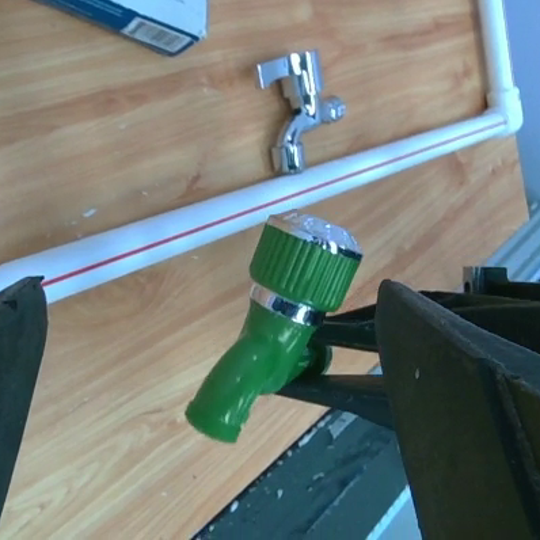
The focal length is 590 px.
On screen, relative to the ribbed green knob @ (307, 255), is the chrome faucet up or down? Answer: up
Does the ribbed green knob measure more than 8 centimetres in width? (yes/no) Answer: No.
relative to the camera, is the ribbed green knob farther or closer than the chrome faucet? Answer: closer
